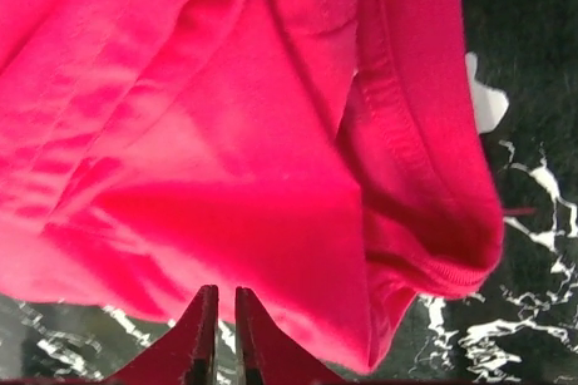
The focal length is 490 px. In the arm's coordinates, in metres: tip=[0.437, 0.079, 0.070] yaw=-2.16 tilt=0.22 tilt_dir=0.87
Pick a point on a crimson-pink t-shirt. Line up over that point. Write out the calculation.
Crimson-pink t-shirt: at (75, 116)
Spot straight below the gripper: (252, 196)
Error right in the image ≈ -0.056 m
Error up in the image ≈ 0.033 m
Image right, in the arm's axes = (cos(yaw), sin(yaw)) = (cos(-2.16), sin(-2.16)) = (-0.556, -0.831)
Image up, in the arm's axes = (-sin(yaw), cos(yaw)) = (0.831, -0.556)
Move = error right · image right + error up · image up = -0.056 · (-0.556, -0.831) + 0.033 · (0.831, -0.556) = (0.059, 0.028) m
New position = tip + move = (0.437, 0.079) + (0.059, 0.028) = (0.496, 0.107) m
Length of the move = √(0.059² + 0.028²) = 0.065 m
Lined up before moving (within 0.02 m)? 0.065 ≥ 0.02, so no
